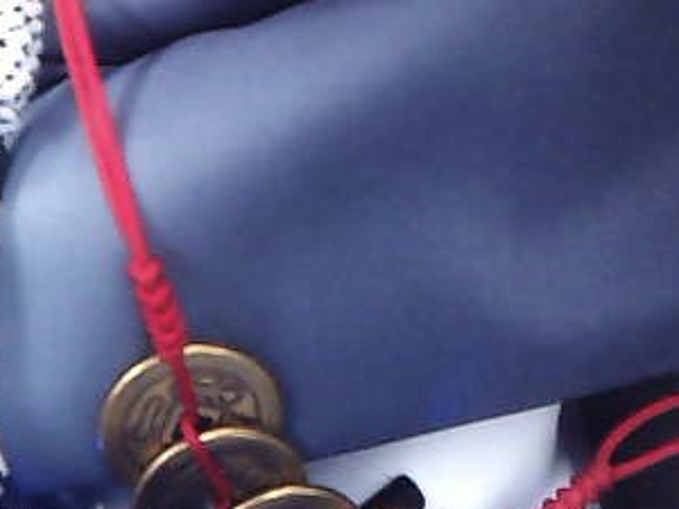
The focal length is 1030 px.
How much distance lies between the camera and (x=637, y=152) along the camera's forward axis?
132mm

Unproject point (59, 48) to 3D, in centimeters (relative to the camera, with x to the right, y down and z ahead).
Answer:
(-3.9, -2.9, 13.8)

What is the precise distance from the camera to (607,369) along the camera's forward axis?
14.2cm

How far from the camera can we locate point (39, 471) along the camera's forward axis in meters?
0.14

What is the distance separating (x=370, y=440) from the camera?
0.480 ft

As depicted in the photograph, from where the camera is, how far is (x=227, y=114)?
0.13m

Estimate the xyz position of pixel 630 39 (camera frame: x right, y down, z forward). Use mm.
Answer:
(34, -26, 126)

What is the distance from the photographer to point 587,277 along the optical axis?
0.441ft

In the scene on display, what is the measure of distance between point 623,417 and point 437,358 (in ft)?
0.12

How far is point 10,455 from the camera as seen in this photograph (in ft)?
0.45

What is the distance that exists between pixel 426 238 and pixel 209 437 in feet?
0.12

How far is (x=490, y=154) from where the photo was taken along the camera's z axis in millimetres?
129

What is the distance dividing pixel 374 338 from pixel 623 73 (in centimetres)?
4.5
